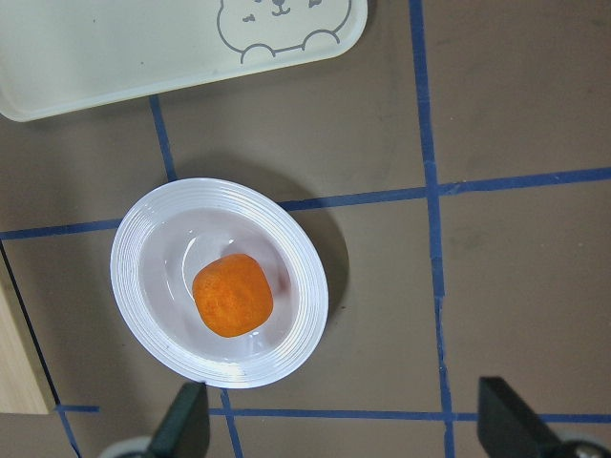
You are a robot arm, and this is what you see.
### Is a left pan the correct fix for the tray seen at column 74, row 54 being off-centre?
Yes

### For someone standing in front of the camera and facing it, is the plate seen at column 194, row 221 to their right or left?
Right

